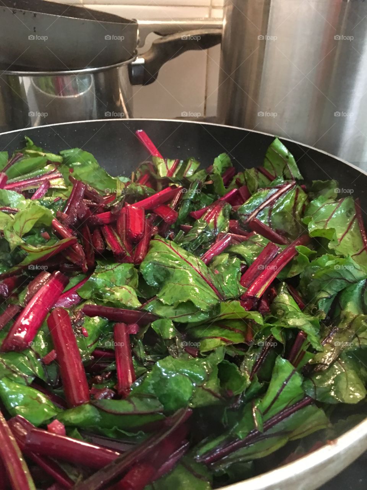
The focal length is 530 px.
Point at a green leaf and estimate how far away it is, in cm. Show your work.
Pixel: (277, 209)
Edges: (241, 206), (302, 213)
Span in the image = √((302 - 241)² + (213 - 206)²) = 61 px
True span ≈ 4.5 cm
Distance from the camera = focal length · true span / span in the image = 530 · 4.5 / 61 = 39.1 cm
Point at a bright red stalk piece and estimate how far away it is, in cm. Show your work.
Pixel: (68, 358)
Edges: (56, 309), (80, 404)
Span in the image = √((80 - 56)² + (404 - 309)²) = 98 px
True span ≈ 5.2 cm
Distance from the camera = focal length · true span / span in the image = 530 · 5.2 / 98 = 28.1 cm
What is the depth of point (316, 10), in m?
0.357
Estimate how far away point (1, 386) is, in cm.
26.6
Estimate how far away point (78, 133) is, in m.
0.424
